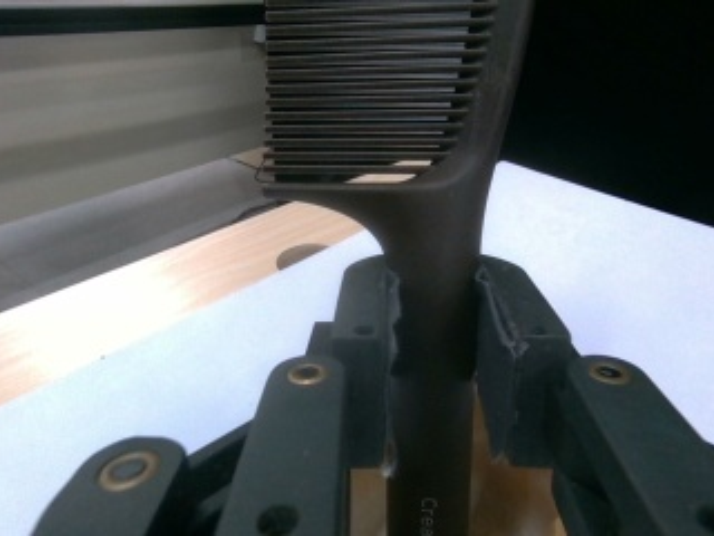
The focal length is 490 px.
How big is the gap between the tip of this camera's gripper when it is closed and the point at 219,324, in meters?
0.170

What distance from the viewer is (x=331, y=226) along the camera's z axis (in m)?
0.393

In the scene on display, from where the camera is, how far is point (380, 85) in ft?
0.304

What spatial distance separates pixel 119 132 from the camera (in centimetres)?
130.3

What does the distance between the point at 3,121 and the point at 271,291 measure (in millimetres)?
1153

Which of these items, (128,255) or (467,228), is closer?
(467,228)

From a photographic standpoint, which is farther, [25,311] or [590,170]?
[590,170]

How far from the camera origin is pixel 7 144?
1134mm

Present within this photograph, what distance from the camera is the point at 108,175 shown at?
4.358ft

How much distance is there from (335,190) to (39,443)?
177 mm

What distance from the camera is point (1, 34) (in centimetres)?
75.0

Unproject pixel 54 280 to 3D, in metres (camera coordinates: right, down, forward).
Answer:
(-0.827, 0.034, 1.370)

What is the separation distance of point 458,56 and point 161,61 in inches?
56.08

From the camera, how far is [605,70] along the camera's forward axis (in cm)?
58.1

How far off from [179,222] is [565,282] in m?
1.567

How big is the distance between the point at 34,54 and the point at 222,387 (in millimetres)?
1215

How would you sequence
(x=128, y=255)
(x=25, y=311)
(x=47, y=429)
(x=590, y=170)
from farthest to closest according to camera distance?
(x=128, y=255)
(x=590, y=170)
(x=25, y=311)
(x=47, y=429)

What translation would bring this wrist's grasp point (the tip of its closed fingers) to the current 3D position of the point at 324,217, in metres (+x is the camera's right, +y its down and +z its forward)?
(-0.042, -0.049, 0.294)

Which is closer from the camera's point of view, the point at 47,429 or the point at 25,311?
the point at 47,429

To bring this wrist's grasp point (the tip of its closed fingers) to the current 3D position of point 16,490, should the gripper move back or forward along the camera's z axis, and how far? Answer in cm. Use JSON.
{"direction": "forward", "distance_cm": 6.6}

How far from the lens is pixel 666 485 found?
4.9 centimetres

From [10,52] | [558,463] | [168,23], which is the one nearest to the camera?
[558,463]

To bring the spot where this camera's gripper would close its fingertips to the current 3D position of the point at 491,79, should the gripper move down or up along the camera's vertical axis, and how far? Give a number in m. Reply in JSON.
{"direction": "up", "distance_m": 0.043}

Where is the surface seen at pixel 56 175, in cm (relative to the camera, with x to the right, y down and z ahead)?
(-73.9, -22.9, 123.3)

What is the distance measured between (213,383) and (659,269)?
29.7 centimetres

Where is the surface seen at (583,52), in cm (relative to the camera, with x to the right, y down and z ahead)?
(28.8, -27.4, 59.6)

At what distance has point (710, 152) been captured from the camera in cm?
52.1
